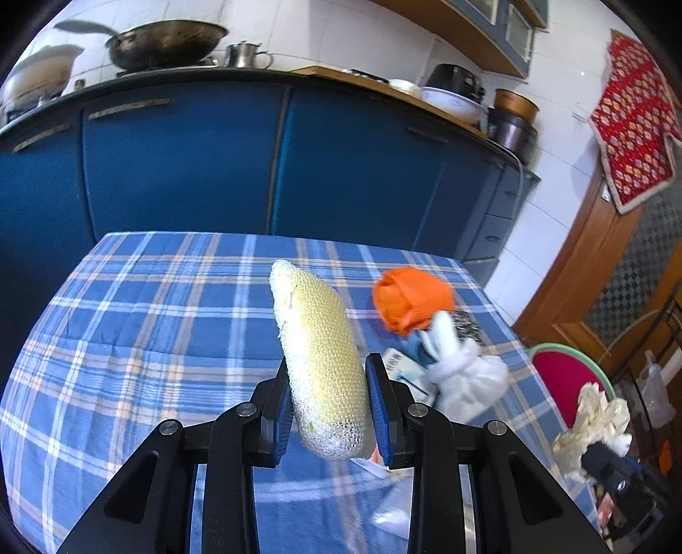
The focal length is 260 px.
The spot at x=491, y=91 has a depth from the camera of 80.1 cm.
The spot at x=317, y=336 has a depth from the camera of 9.9 cm.
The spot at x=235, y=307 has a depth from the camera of 23.2 cm.
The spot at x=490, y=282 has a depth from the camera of 132.8 cm.
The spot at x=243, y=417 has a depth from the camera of 7.3 cm.
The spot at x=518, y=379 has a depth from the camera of 21.7 cm.
